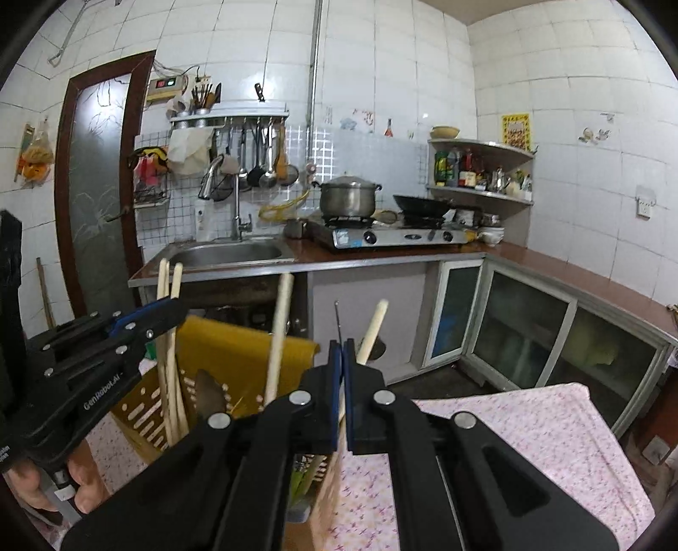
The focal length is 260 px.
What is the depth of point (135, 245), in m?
1.068
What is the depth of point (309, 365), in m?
0.141
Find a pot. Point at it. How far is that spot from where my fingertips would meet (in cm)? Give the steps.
Where the fingertips would meet: at (341, 350), depth ~ 12.9 cm
Pot: at (344, 196), depth ~ 102.5 cm
Forward = object depth - fingertip depth = 102.5 - 12.9 = 89.6 cm
Right of the fingertips ~ 2.0 cm
Down from the fingertips ~ -37.1 cm
Total distance = sqrt(forward**2 + right**2 + down**2) = sqrt(89.6**2 + 2.0**2 + (-37.1)**2) = 97.0 cm
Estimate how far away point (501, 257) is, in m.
1.103
